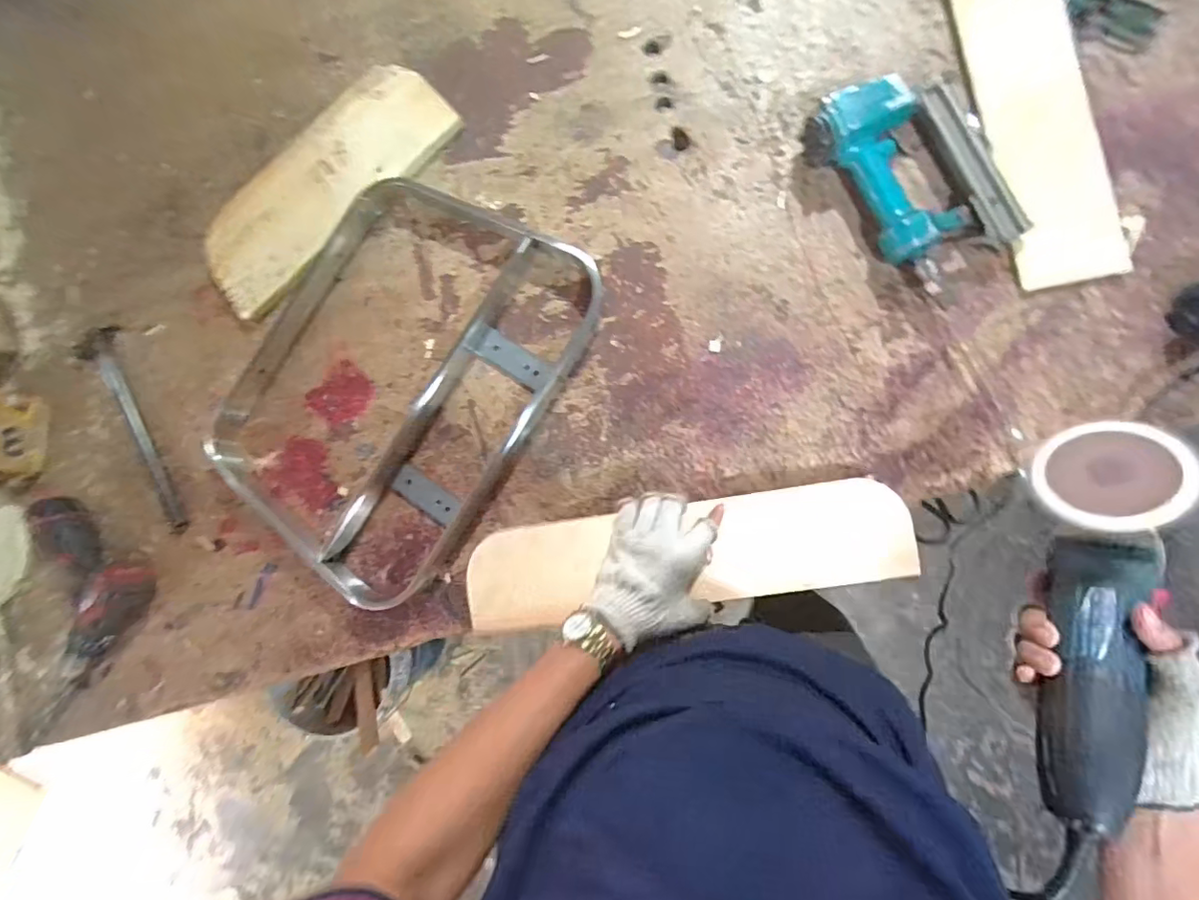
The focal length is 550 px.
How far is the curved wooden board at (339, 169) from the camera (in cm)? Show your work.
Edges: (216, 287), (432, 85)
True size ≈ 37.5 cm
Size in the image = √((432 - 216)² + (287 - 85)²) = 296 px
Distance = focal length · true size / size in the image = 550 · 37.5 / 296 = 69.7 cm
